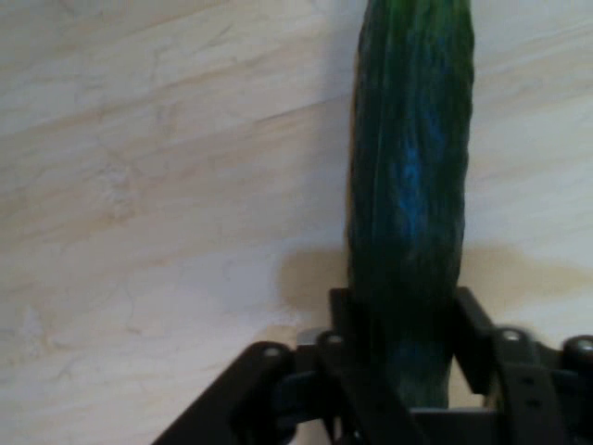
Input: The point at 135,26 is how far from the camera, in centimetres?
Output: ~24.0 centimetres.
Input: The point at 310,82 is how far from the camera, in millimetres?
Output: ~229 millimetres.
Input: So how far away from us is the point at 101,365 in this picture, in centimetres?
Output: ~25.2 centimetres.
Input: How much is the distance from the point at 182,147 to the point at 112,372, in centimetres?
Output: ~10.5 centimetres.
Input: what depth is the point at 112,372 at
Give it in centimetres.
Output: ~25.1 centimetres.
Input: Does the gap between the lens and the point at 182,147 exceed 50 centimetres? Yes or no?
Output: No.
